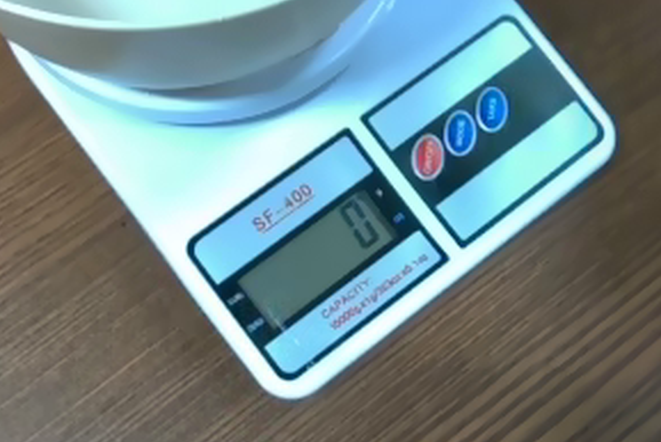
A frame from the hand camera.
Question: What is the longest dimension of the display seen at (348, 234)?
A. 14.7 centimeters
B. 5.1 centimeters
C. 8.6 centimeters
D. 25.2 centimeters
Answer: B

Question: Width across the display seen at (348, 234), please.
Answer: 1.9 centimeters

